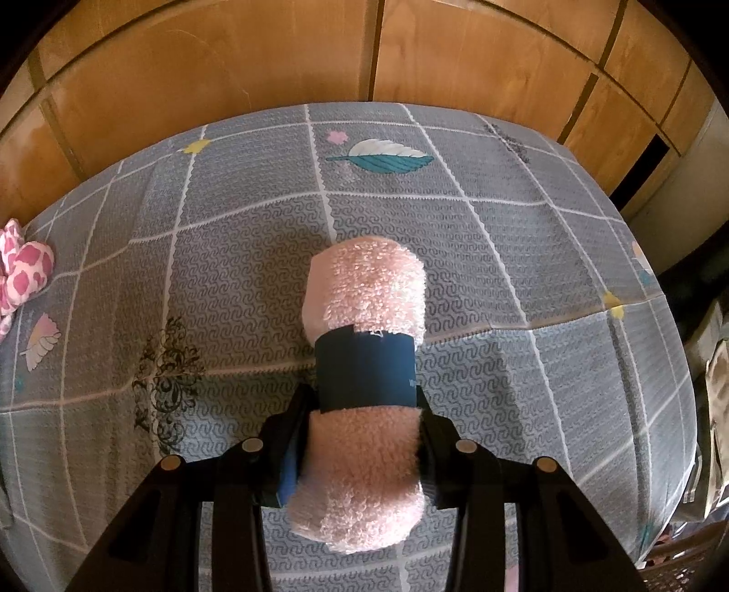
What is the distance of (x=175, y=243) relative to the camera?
14.9cm

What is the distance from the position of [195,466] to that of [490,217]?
21.9 cm

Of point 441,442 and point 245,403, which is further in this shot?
point 245,403

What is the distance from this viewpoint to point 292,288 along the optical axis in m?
0.142

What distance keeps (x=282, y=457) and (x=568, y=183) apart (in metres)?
0.359

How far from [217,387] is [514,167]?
0.982 feet

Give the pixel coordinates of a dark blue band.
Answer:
(365, 369)

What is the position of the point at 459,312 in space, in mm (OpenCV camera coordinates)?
(55, -3, 144)

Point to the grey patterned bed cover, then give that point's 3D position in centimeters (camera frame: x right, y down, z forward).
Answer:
(524,255), at (11.6, -4.4, 16.6)

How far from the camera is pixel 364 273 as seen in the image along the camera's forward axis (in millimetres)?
106

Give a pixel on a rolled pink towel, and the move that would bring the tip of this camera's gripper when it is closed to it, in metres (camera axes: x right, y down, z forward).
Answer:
[365,301], offset (0.002, -0.043, -0.028)

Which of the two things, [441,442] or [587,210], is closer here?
[441,442]

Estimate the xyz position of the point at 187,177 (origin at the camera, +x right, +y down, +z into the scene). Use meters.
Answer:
(-0.138, -0.114, 0.175)

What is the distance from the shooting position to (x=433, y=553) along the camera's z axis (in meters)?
0.092

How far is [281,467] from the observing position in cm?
6.9

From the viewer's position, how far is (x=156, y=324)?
0.127 meters

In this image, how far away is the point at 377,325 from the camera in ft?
0.323

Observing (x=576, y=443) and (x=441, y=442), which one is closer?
(x=441, y=442)

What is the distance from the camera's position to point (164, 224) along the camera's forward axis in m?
0.155

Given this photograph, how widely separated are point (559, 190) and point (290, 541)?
1.157 feet
